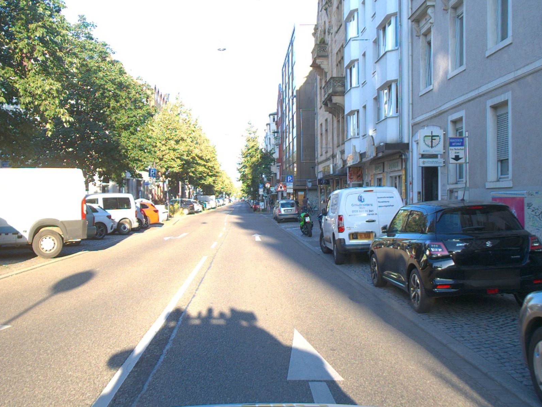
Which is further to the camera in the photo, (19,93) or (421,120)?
(421,120)

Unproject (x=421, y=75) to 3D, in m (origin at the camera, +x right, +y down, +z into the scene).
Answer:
(5.81, -4.68, 21.23)

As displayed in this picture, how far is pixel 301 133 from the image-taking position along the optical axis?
69.9 meters

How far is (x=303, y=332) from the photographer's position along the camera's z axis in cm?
669

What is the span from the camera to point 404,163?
23718mm

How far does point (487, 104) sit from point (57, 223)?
1214cm

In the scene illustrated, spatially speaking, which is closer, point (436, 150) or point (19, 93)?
point (19, 93)

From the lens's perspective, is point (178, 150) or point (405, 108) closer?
point (405, 108)

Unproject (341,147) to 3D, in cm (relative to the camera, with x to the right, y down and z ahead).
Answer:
(491, -377, 3840)

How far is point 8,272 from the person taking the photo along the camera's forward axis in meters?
11.5

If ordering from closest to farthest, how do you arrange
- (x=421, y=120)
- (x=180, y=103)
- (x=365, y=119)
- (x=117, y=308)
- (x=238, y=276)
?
(x=117, y=308), (x=238, y=276), (x=421, y=120), (x=365, y=119), (x=180, y=103)

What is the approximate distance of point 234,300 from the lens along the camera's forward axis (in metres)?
8.74

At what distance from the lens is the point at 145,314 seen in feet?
24.7

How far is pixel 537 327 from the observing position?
4.43 metres

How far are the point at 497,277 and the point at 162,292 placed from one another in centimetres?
534

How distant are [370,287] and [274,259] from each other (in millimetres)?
5121

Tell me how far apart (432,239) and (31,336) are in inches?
204

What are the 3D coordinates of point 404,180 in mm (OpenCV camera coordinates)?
(5654, -912, 23378)

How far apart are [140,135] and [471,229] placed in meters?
28.0

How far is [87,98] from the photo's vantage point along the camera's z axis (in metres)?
30.5

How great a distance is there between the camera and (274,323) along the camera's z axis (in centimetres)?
713

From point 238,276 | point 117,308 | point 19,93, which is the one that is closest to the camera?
point 117,308

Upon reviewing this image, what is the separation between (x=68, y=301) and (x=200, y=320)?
2628 millimetres
